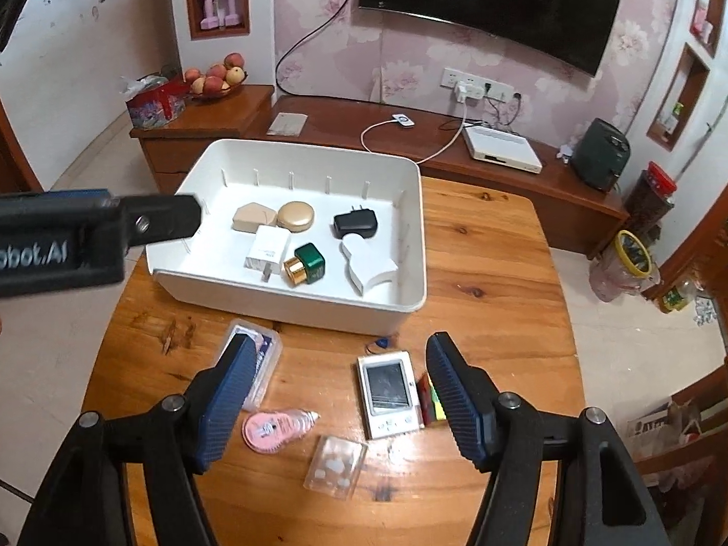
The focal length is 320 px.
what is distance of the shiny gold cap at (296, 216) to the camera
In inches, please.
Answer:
about 17.2 inches
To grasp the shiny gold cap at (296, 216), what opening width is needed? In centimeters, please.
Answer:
about 5.1 centimeters
